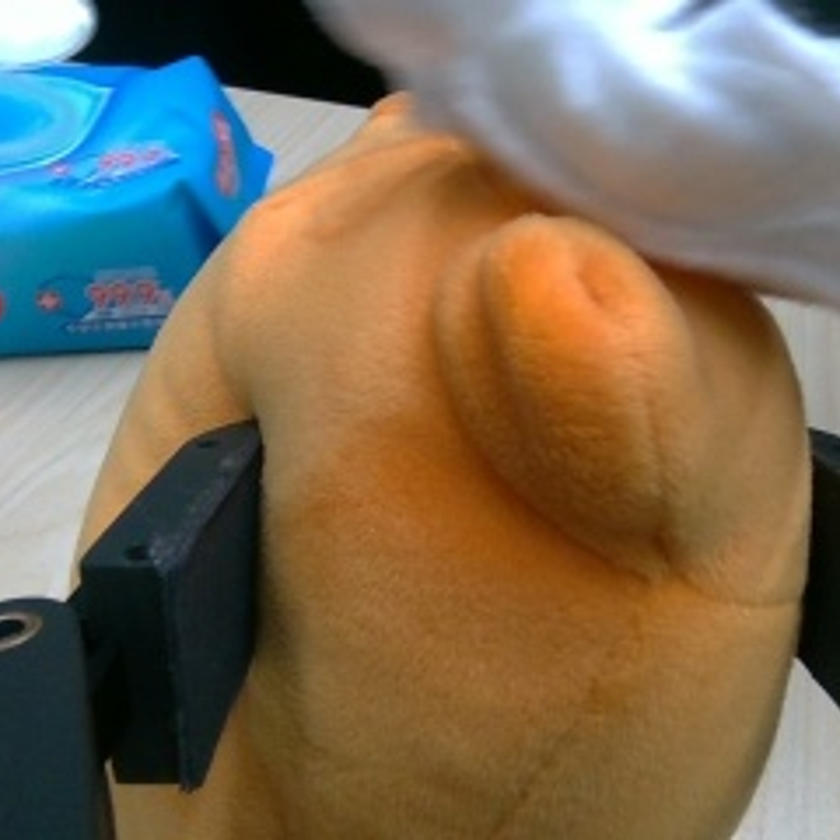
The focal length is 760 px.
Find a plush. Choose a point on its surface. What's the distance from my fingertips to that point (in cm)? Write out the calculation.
Where the fingertips would meet: at (512, 471), depth ≈ 11.4 cm
Plush: at (512, 386), depth ≈ 6.7 cm
Ahead = object depth - fingertip depth = 6.7 - 11.4 = -4.7 cm
Right of the fingertips ≈ -0.4 cm
Down from the fingertips ≈ -1.0 cm
Total distance = √(ahead² + right² + down²) = √((-4.7)² + (-0.4)² + (-1.0)²) = 4.8 cm
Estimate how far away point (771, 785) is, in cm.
16.5
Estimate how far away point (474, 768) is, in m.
0.071
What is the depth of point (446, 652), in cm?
7.2
